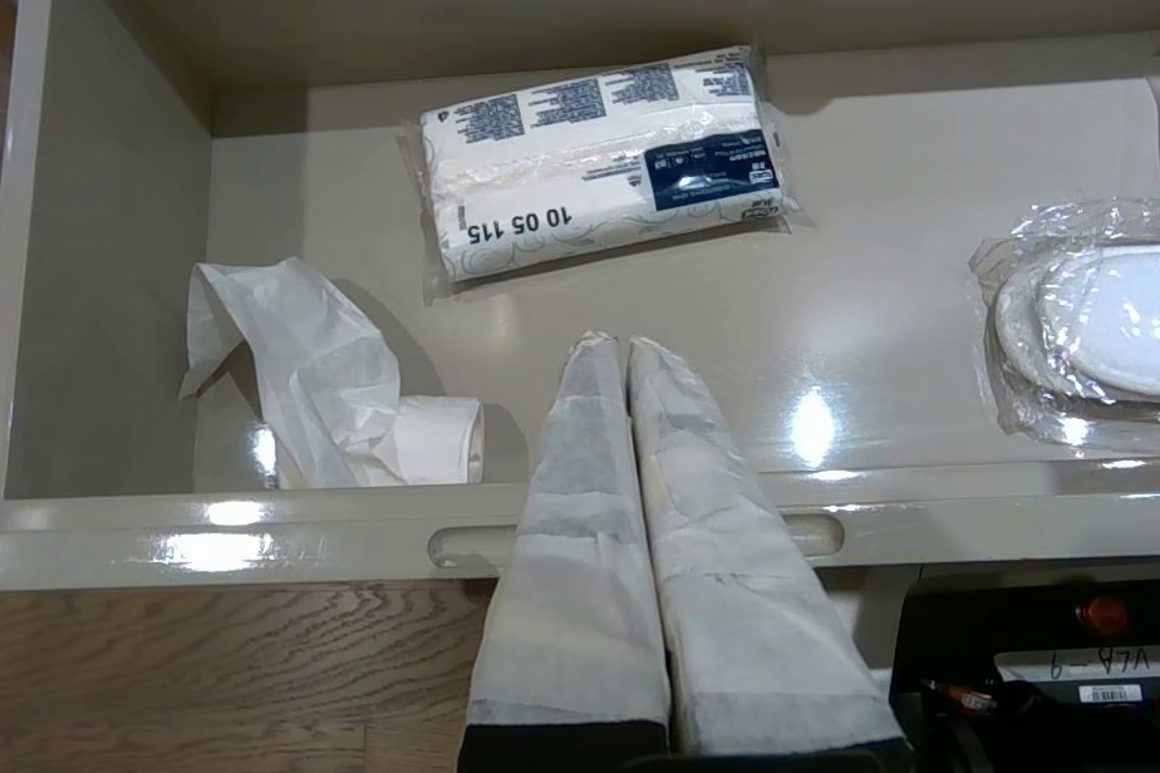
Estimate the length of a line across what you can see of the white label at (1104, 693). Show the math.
Actual size ≈ 4.3 cm
Opposite edges: (1079, 695), (1141, 692)
Apparent size = √((1141 - 1079)² + (695 - 692)²) = 62 px
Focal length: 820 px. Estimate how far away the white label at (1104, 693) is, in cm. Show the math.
Depth = focal length · actual size / apparent size = 820 · 4.3 / 62 = 56.9 cm
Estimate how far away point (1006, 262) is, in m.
0.459
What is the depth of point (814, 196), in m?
0.479
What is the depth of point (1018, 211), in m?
0.469
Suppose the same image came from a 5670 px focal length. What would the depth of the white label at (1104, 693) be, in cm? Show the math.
Depth = focal length · actual size / apparent size = 5670 · 4.3 / 62 = 393.2 cm
